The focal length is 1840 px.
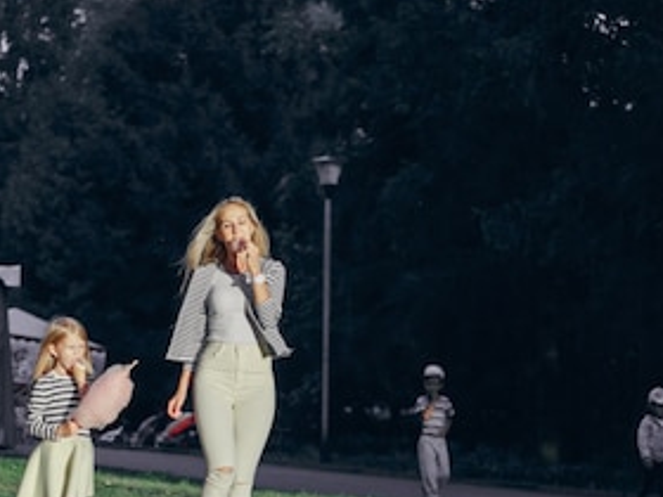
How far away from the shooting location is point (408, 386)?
109ft

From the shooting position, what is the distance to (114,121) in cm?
4248

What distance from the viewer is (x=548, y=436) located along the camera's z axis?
30884 mm

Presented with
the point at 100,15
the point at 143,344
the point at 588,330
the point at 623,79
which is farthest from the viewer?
the point at 100,15

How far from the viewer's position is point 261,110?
43.5 metres

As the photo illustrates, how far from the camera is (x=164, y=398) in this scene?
42.6 metres

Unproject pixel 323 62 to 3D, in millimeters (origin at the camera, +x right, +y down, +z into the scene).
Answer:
(-168, -3660, 36489)

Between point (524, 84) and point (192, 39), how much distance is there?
1775 centimetres

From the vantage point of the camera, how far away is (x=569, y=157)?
1057 inches

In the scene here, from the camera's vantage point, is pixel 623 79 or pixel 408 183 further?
pixel 408 183

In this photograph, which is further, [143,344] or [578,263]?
[143,344]

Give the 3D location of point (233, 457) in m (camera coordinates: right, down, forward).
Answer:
(-0.52, 1.11, 9.70)

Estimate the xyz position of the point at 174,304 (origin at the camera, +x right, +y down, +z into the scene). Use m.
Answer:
(-3.74, 1.32, 43.69)

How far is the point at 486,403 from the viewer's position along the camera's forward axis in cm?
3245

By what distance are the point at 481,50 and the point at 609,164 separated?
3278 millimetres

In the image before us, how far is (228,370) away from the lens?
969cm

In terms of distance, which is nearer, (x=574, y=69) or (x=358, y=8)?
(x=574, y=69)

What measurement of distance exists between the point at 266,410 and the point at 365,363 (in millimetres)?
22563

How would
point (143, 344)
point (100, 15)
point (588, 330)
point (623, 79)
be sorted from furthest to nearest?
point (100, 15) > point (143, 344) > point (588, 330) > point (623, 79)

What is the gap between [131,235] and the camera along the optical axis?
1687 inches

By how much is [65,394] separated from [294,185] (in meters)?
24.7

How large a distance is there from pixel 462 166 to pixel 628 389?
14.9ft

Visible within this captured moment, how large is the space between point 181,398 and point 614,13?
15948mm
